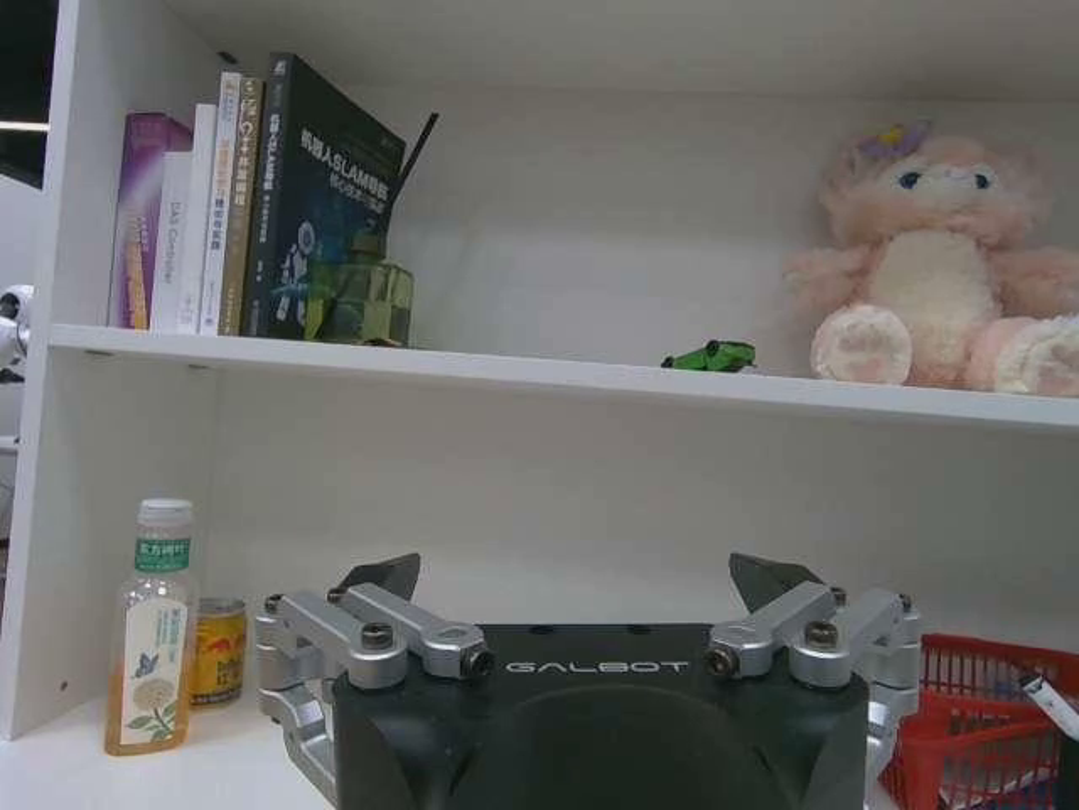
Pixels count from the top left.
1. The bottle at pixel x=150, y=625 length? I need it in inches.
about 8.2 inches
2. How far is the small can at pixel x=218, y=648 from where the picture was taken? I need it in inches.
about 24.5 inches
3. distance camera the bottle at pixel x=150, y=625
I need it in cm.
about 53.5 centimetres
